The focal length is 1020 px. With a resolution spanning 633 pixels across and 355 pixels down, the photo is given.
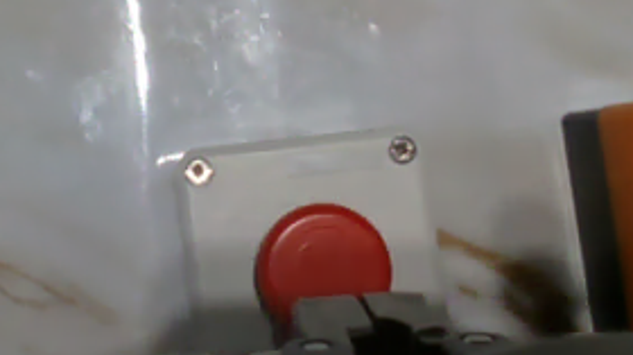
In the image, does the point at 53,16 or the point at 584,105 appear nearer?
the point at 53,16

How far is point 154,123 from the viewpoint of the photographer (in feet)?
1.16

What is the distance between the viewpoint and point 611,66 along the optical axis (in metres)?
0.37

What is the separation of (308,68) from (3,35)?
0.11 meters

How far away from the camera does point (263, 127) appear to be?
35.8cm

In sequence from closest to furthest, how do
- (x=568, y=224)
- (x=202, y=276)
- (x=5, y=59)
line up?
(x=202, y=276), (x=5, y=59), (x=568, y=224)

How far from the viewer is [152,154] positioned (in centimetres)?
35.3

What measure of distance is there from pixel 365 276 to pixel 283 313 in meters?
0.02

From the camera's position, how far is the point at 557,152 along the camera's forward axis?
1.215 ft

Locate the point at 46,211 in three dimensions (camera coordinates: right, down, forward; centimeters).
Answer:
(-9.3, 1.2, 34.8)

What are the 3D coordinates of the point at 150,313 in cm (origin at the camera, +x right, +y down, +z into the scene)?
(-5.7, 4.7, 35.3)

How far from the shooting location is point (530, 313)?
36.9 cm

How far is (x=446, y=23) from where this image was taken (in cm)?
36.5

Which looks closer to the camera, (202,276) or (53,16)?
(202,276)

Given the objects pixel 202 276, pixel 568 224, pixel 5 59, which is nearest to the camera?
pixel 202 276

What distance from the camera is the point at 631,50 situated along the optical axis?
373 millimetres

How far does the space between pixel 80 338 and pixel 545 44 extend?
19.1 cm

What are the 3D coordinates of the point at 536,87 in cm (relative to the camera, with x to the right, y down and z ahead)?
(7.6, -3.2, 36.9)

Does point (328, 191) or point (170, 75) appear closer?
point (328, 191)

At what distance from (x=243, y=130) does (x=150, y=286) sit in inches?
2.47

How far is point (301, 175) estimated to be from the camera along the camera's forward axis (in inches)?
11.43

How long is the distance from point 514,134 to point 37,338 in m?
0.18

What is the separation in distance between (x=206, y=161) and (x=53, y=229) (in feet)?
0.29
